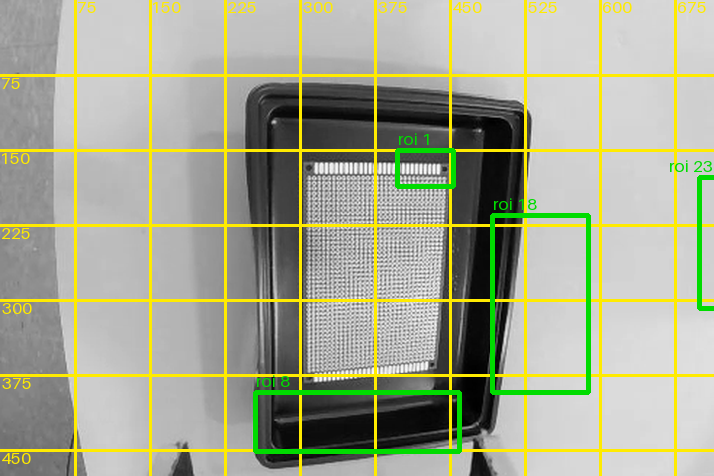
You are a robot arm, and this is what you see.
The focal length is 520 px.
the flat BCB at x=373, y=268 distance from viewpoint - 27 centimeters
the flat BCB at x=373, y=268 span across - 8 centimeters
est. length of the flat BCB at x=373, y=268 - 12 centimeters
